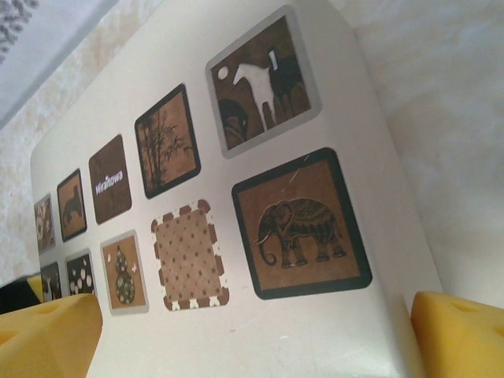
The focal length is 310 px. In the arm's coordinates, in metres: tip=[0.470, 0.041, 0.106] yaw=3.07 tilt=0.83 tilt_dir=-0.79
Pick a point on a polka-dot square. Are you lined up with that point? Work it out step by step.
Polka-dot square: pixel (189, 253)
Where the gripper would land if it went straight down: (279, 299)
Offset right in the picture: about -0.045 m
Offset up in the picture: about 0.012 m
Picture right, in the arm's axes = (cos(yaw), sin(yaw)) = (cos(3.07), sin(3.07)) = (-0.997, 0.072)
Picture up, in the arm's axes = (-sin(yaw), cos(yaw)) = (-0.072, -0.997)
Move = offset right * picture right + offset up * picture up = -0.045 * (-0.997, 0.072) + 0.012 * (-0.072, -0.997) = (0.044, -0.015) m
New position = tip + move = (0.470, 0.041) + (0.044, -0.015) = (0.514, 0.026) m
Length of the move = sqrt(0.044^2 + (-0.015)^2) = 0.046 m
Lined up (within 0.02 m)? 0.046 >= 0.02, so no
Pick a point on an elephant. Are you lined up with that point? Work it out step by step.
Elephant: pixel (301, 224)
Where the gripper would land if it went straight down: (279, 299)
Offset right in the picture: about 0.009 m
Offset up in the picture: about 0.025 m
Picture right, in the arm's axes = (cos(yaw), sin(yaw)) = (cos(3.07), sin(3.07)) = (-0.997, 0.072)
Picture up, in the arm's axes = (-sin(yaw), cos(yaw)) = (-0.072, -0.997)
Move = offset right * picture right + offset up * picture up = 0.009 * (-0.997, 0.072) + 0.025 * (-0.072, -0.997) = (-0.011, -0.024) m
New position = tip + move = (0.470, 0.041) + (-0.011, -0.024) = (0.459, 0.017) m
Length of the move = sqrt((-0.011)^2 + (-0.024)^2) = 0.026 m
Lined up (within 0.02 m)? 0.026 >= 0.02, so no
